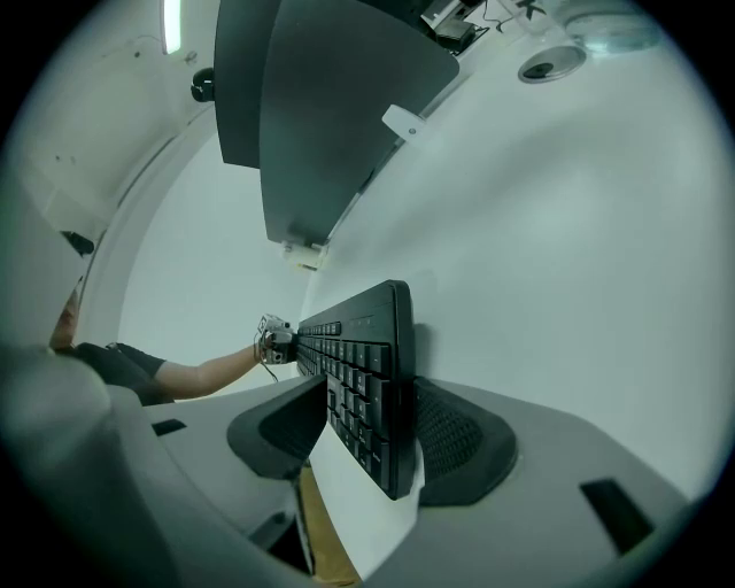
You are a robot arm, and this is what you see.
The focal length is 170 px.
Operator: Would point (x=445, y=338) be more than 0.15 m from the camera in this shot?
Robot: no
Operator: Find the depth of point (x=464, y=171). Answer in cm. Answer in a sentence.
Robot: Relative to the camera, point (x=464, y=171) sits at a depth of 11.3 cm.
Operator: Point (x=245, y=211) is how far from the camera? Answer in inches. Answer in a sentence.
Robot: Point (x=245, y=211) is at a depth of 41.8 in.
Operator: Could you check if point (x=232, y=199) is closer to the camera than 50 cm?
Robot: no
